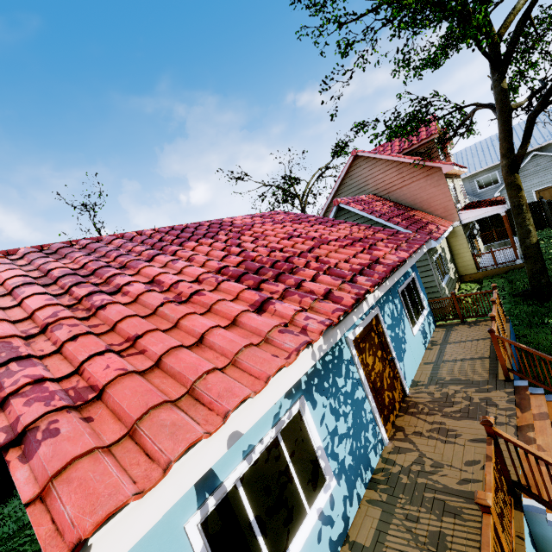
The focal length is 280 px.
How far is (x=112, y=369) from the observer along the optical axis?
8.63 feet

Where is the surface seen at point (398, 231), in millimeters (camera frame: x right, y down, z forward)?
(4273, -1555, 9664)

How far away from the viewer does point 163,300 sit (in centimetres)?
393

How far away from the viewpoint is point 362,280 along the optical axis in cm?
524

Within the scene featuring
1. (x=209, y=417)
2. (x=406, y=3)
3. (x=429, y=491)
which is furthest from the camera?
(x=406, y=3)

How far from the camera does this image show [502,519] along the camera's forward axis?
121 inches

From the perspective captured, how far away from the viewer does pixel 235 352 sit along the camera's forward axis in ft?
9.90

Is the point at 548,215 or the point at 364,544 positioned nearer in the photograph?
the point at 364,544

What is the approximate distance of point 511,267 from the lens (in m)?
14.3

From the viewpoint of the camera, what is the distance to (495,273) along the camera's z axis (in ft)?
48.5

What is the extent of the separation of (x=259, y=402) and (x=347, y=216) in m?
12.4

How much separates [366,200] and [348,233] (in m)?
7.13

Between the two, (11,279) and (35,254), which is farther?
(35,254)

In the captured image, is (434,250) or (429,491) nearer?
(429,491)

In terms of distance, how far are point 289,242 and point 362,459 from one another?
4912mm

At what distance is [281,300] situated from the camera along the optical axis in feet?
14.6

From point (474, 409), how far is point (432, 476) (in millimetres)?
1813

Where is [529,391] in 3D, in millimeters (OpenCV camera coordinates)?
(4926, 2241, 5371)

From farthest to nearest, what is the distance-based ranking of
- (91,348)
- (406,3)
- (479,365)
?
(406,3) → (479,365) → (91,348)

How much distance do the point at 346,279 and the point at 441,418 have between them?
3.33 metres

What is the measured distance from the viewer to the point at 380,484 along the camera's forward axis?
4555 millimetres

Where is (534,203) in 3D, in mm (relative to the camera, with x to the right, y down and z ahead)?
(19362, -5463, 20688)

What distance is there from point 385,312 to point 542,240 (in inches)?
752
